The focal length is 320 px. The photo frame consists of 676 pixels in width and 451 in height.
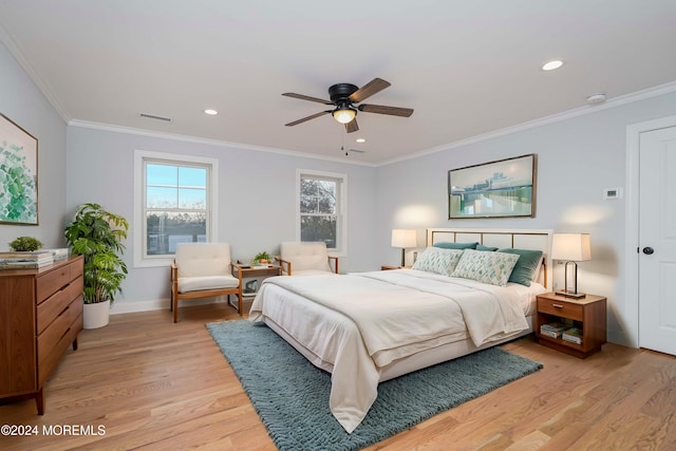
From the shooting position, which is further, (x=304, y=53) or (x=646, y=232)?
(x=646, y=232)

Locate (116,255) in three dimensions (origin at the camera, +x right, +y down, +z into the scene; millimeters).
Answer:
(-2844, 380, 4148)

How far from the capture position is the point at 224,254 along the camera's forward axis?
473cm

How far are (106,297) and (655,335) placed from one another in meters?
5.76

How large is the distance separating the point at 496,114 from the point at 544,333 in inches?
93.0

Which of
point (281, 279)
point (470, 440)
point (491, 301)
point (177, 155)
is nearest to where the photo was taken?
point (470, 440)

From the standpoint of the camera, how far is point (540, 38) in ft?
7.10

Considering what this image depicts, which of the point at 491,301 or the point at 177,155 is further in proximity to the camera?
the point at 177,155

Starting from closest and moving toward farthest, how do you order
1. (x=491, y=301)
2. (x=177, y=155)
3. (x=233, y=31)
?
(x=233, y=31) < (x=491, y=301) < (x=177, y=155)

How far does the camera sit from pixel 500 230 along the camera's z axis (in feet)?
13.7

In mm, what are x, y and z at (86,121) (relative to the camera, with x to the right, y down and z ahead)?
(-3109, -1278, 3984)

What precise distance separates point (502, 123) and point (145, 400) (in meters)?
4.44

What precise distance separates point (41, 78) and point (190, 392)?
2909 mm

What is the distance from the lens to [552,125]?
3705 mm

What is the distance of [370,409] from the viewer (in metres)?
2.05

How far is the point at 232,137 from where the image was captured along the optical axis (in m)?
4.64

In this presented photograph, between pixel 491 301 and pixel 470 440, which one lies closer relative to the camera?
pixel 470 440

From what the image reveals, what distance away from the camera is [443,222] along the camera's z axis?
16.4ft

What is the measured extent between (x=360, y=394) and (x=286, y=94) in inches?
85.5

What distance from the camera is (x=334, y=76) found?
2688mm

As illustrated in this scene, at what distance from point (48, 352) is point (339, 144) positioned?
156 inches

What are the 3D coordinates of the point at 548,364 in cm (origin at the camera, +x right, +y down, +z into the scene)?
(180, 119, 276)

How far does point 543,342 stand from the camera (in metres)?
3.21
